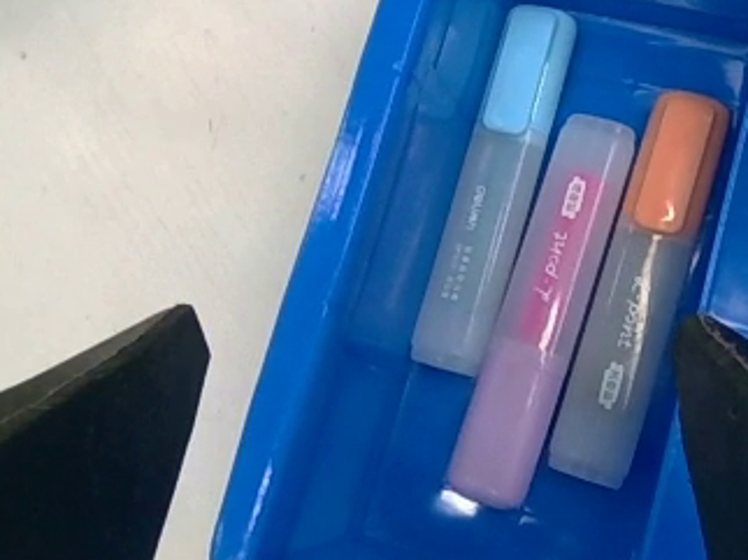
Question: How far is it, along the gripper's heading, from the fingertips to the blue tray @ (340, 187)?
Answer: Around 6.2 centimetres

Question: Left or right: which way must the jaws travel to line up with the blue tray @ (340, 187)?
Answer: Left

